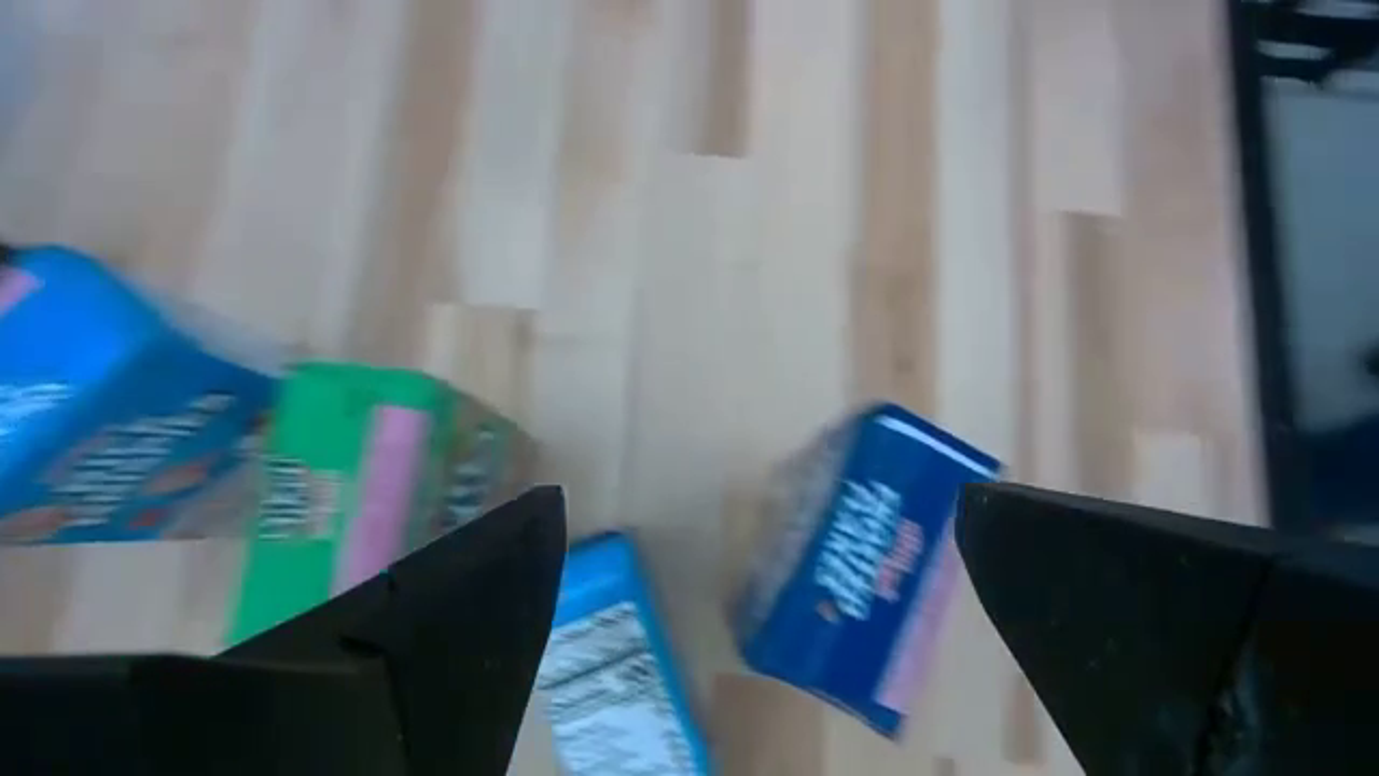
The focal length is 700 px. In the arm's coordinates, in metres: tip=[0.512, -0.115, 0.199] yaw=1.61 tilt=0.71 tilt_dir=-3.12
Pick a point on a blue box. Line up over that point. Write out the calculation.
Blue box: at (865, 565)
Spot straight below the gripper: (716, 602)
Gap right in the image ≈ 0.031 m
Gap up in the image ≈ 0.000 m
Image right, in the arm's axes = (cos(yaw), sin(yaw)) = (cos(1.61), sin(1.61)) = (-0.039, 0.999)
Image up, in the arm's axes = (-sin(yaw), cos(yaw)) = (-0.999, -0.039)
Move = gap right × image right + gap up × image up = 0.031 × (-0.039, 0.999) + 0.000 × (-0.999, -0.039) = (-0.001, 0.031) m
Goal = tip + move = (0.512, -0.115) + (-0.001, 0.031) = (0.511, -0.084) m
Length of the move = √((-0.001)² + 0.031²) = 0.031 m
Lined up to begin with (within 0.02 m)? 0.031 ≥ 0.02, so no
